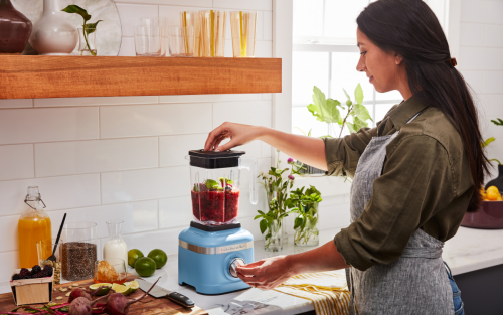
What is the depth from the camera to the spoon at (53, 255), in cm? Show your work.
Edge pixels: (66, 213), (49, 260)
True span parallel to the image plane ≈ 16.0 cm
Span in the image = √((66 - 49)² + (260 - 213)²) = 50 px
Focal length ≈ 500 px
Depth = focal length × true span / span in the image = 500 × 16.0 / 50 = 160.0 cm
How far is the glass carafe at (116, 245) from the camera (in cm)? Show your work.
Edge pixels: (107, 221), (126, 265)
True span parallel to the image plane ≈ 16.5 cm
Span in the image = √((126 - 107)² + (265 - 221)²) = 48 px
Depth = focal length × true span / span in the image = 500 × 16.5 / 48 = 171.9 cm
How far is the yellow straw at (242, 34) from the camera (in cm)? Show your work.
Edge pixels: (242, 11), (244, 57)
True span parallel to the image plane ≈ 15.9 cm
Span in the image = √((244 - 242)² + (57 - 11)²) = 46 px
Depth = focal length × true span / span in the image = 500 × 15.9 / 46 = 172.8 cm
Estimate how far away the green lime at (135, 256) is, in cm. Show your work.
Edge pixels: (133, 248), (133, 267)
True span parallel to the image plane ≈ 6.8 cm
Span in the image = 267 - 248 = 19 px
Depth = focal length × true span / span in the image = 500 × 6.8 / 19 = 178.9 cm
